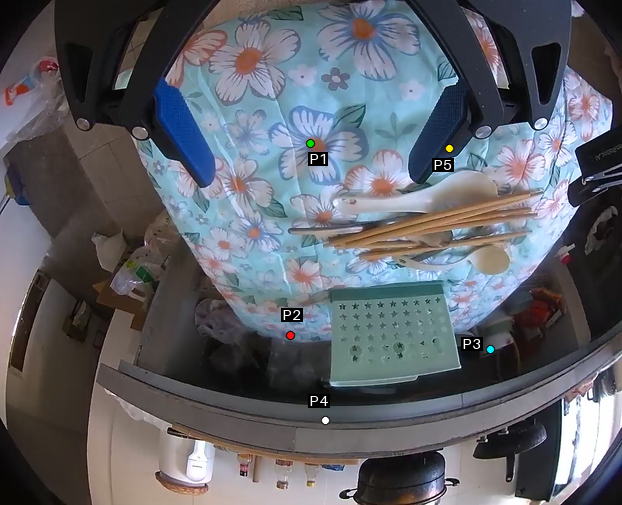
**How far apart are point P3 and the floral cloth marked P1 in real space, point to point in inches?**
36

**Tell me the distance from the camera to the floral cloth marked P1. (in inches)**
7

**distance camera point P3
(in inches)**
25

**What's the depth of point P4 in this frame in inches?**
16

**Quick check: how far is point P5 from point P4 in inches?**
20

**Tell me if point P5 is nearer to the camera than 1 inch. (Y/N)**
N

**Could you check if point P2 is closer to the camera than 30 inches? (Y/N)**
Y

